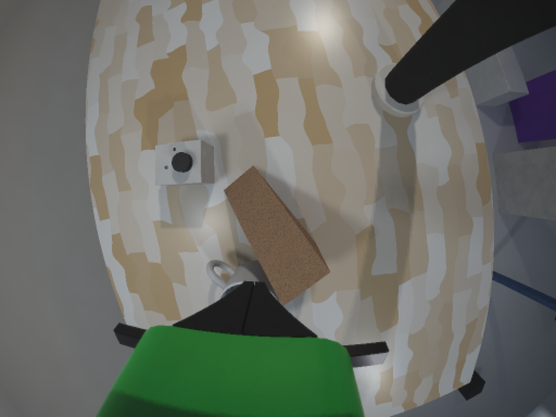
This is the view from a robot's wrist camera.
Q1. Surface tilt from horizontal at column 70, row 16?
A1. 90°.

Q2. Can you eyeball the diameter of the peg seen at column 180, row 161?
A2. 0.025 meters.

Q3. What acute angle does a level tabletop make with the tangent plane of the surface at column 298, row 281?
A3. 42°.

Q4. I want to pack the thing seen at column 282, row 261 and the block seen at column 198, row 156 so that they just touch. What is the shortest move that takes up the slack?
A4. 0.017 meters.

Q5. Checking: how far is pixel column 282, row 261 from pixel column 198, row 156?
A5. 0.166 meters.

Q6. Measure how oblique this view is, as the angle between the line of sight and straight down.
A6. 5°.

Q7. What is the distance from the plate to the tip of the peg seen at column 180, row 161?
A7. 0.012 meters.

